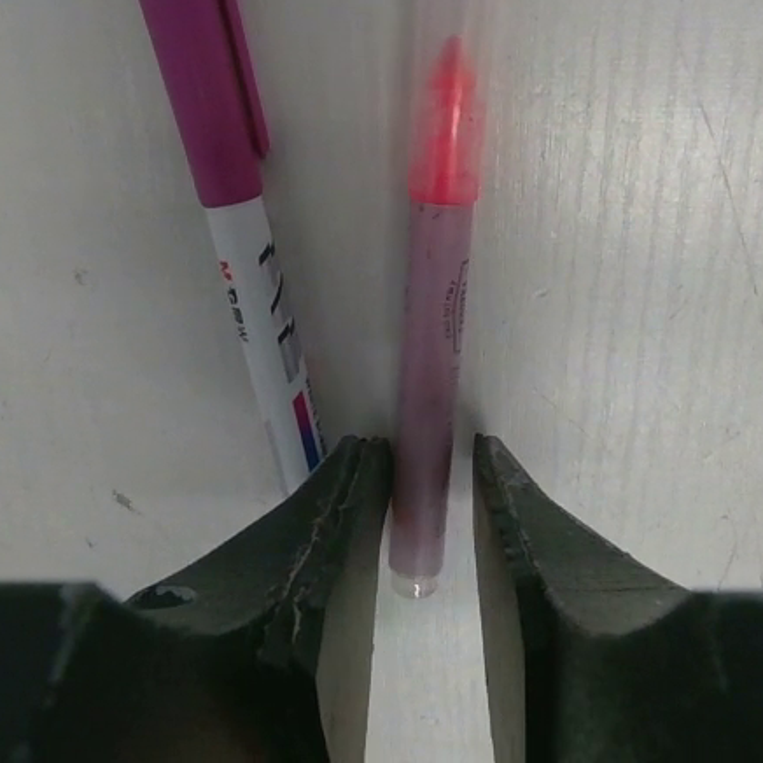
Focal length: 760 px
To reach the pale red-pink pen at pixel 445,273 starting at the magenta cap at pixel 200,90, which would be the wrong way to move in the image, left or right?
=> left
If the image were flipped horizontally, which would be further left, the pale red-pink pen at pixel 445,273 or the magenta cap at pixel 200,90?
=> the pale red-pink pen
